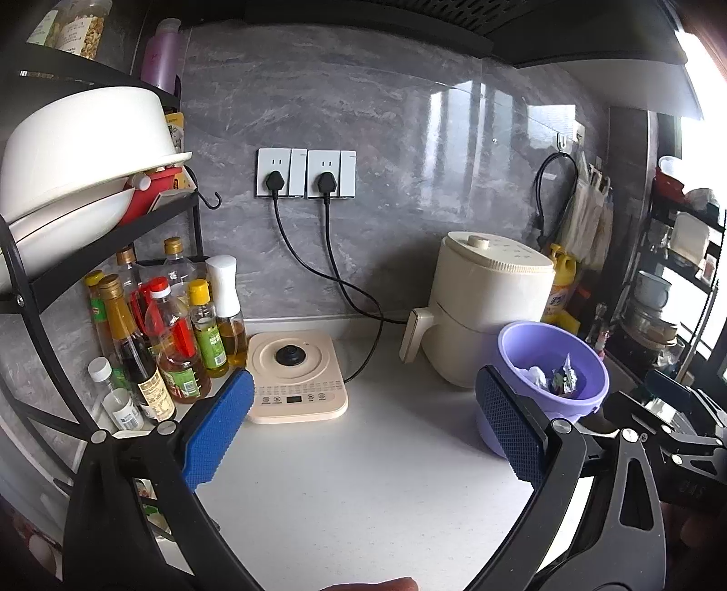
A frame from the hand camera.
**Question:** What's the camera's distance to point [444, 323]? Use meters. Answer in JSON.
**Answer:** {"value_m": 0.483}

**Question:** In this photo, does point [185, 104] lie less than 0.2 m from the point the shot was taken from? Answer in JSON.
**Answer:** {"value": false}

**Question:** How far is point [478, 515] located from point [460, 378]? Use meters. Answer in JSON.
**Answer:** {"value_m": 0.258}

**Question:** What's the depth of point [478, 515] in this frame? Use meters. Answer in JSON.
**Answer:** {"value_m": 0.258}

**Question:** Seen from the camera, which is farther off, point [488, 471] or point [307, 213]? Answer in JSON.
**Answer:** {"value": "point [307, 213]"}

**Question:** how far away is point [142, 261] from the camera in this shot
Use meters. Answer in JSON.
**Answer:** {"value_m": 0.421}

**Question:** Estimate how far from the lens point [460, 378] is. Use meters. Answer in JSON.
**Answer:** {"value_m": 0.475}

